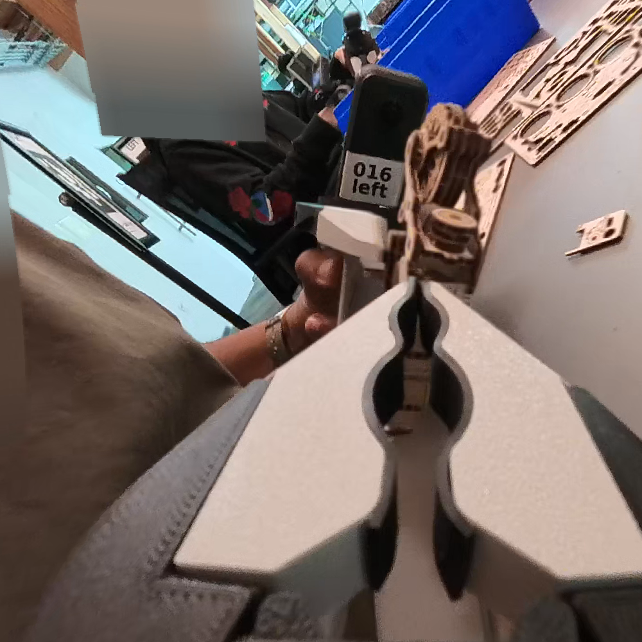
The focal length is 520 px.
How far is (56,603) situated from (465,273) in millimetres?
121

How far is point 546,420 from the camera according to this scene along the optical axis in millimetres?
81

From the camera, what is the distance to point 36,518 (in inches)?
8.85

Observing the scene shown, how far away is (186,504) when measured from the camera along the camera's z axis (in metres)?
0.076

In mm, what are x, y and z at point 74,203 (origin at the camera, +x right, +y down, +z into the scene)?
(-416, -208, 1021)

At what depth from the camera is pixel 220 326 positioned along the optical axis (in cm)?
410.7

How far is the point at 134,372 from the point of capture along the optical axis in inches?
12.02

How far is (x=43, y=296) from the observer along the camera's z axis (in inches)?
12.19

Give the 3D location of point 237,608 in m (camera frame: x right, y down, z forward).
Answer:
(-0.009, 0.033, 0.063)

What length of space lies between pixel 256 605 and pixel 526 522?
0.116 feet

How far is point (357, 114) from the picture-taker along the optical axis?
1.020 feet

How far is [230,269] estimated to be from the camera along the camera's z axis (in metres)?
5.093

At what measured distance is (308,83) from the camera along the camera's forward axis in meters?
3.922

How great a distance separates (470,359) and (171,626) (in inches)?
2.52

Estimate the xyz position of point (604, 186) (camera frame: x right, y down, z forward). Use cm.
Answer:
(17.0, -8.1, 28.4)
